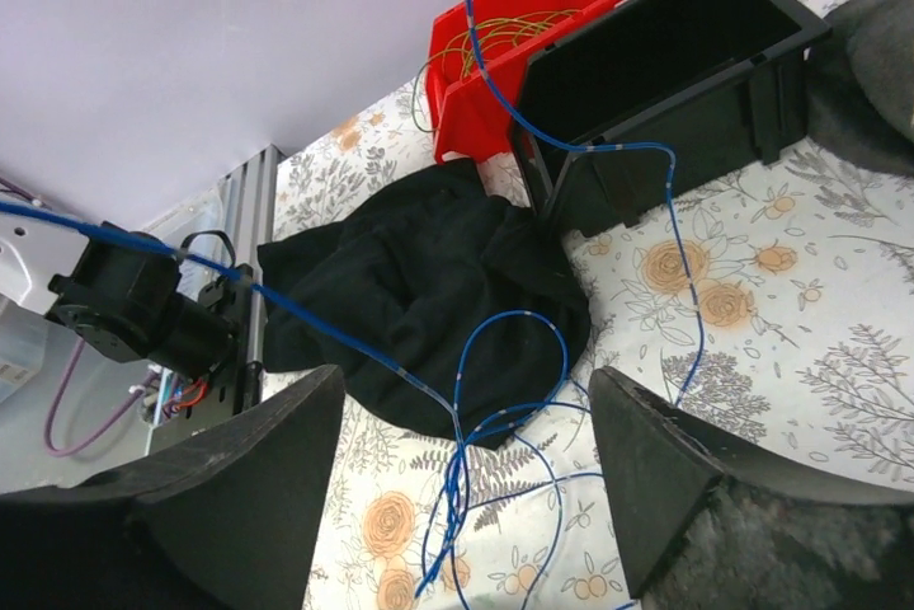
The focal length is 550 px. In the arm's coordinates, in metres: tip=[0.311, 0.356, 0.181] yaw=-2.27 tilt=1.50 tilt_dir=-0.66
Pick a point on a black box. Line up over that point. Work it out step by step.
Black box: at (678, 75)
Going straight down, the gripper lands at: (629, 525)
Error right in the image ≈ 0.093 m
Error up in the image ≈ 0.299 m
Image right, in the arm's axes = (cos(yaw), sin(yaw)) = (cos(-2.27), sin(-2.27)) = (-0.644, -0.765)
Image up, in the arm's axes = (-sin(yaw), cos(yaw)) = (0.765, -0.644)
Move = error right × image right + error up × image up = 0.093 × (-0.644, -0.765) + 0.299 × (0.765, -0.644) = (0.169, -0.264) m
New position = tip + move = (0.311, 0.356) + (0.169, -0.264) = (0.480, 0.092) m
Length of the move = √(0.169² + (-0.264)²) = 0.313 m
Lined up already (within 0.02 m)? 0.313 ≥ 0.02, so no
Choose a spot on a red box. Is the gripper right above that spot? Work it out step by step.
Red box: at (469, 117)
Going straight down, the gripper lands at: (629, 525)
Error right in the image ≈ -0.060 m
Error up in the image ≈ 0.301 m
Image right, in the arm's axes = (cos(yaw), sin(yaw)) = (cos(-2.27), sin(-2.27)) = (-0.644, -0.765)
Image up, in the arm's axes = (-sin(yaw), cos(yaw)) = (0.765, -0.644)
Move = error right × image right + error up × image up = -0.060 × (-0.644, -0.765) + 0.301 × (0.765, -0.644) = (0.269, -0.148) m
New position = tip + move = (0.311, 0.356) + (0.269, -0.148) = (0.580, 0.208) m
Length of the move = √(0.269² + (-0.148)²) = 0.307 m
Lined up (within 0.02 m)? 0.307 ≥ 0.02, so no
